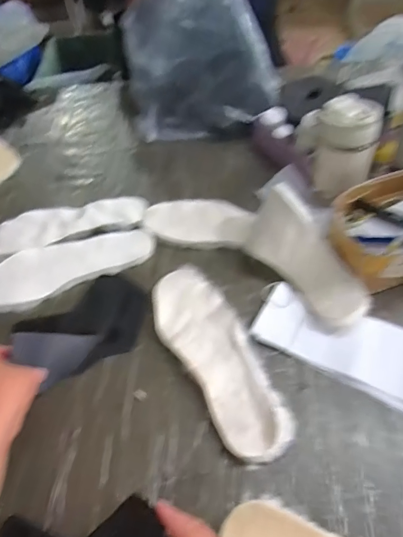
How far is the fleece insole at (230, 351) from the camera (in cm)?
51.2
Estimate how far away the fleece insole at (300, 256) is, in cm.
56.4
